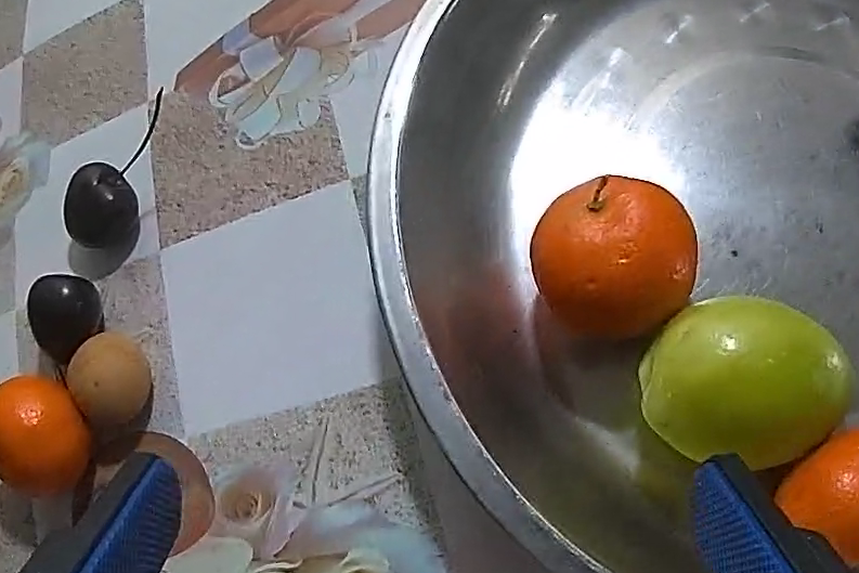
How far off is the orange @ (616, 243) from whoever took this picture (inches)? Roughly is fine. about 5 inches
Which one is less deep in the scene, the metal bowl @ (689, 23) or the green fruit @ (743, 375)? the green fruit
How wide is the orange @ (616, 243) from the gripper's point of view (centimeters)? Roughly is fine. about 4 centimeters
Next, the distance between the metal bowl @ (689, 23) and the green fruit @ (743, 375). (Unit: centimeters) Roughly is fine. about 12 centimeters
